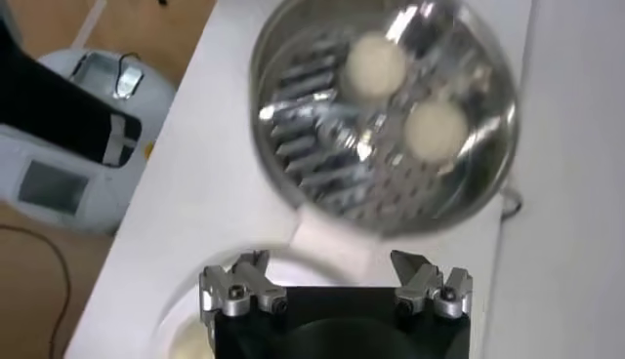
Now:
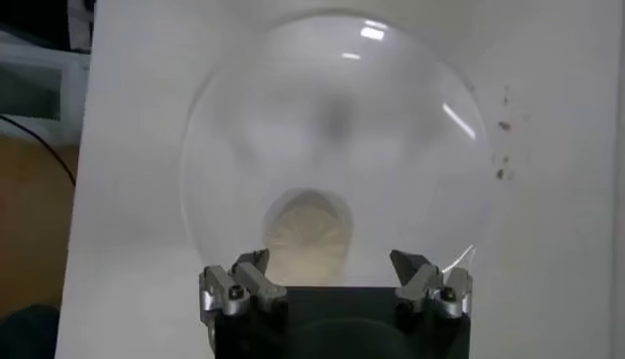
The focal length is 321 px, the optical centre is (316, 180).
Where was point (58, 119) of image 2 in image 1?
[73, 214]
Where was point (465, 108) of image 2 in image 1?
hidden
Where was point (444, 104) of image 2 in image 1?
hidden
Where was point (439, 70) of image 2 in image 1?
hidden
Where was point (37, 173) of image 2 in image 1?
[40, 245]
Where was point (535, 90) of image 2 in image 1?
hidden
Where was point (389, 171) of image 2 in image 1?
out of view
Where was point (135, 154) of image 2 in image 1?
[114, 336]
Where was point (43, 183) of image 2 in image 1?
[42, 256]
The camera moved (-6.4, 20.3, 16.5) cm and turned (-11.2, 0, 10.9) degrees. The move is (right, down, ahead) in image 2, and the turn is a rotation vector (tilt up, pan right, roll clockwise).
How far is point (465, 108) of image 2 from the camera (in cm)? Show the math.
Match in image 1: hidden, so can't triangulate
Estimated depth ≈ 35.3 cm
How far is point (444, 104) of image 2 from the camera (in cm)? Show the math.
Match in image 1: hidden, so can't triangulate
Estimated depth ≈ 34.8 cm
